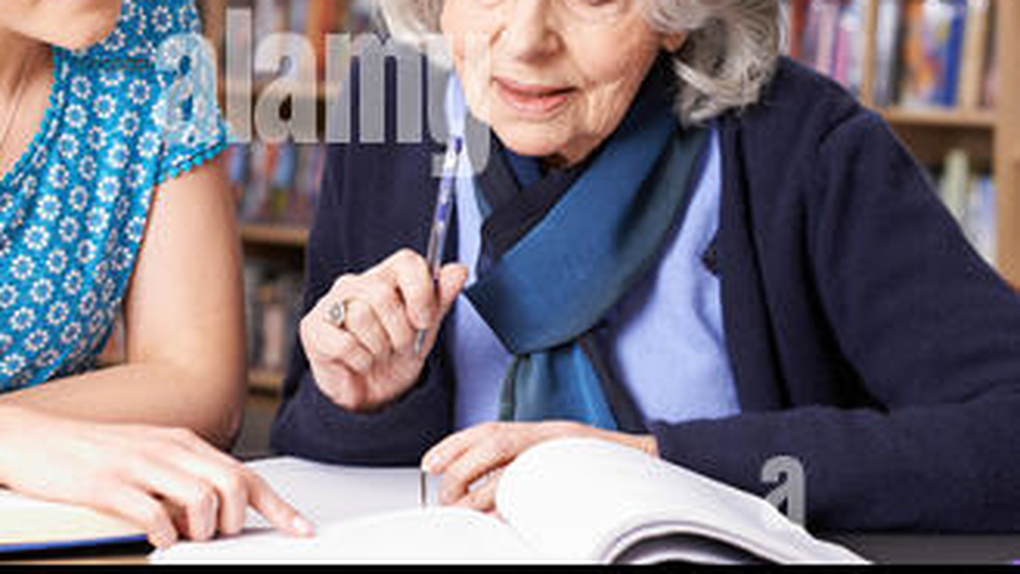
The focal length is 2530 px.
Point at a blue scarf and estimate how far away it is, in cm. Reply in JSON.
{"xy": [578, 252], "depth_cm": 157.5}
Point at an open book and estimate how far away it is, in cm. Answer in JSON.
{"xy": [525, 519], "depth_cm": 129.5}
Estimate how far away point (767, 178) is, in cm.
158.8
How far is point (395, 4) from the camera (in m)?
1.693
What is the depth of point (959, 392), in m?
1.489
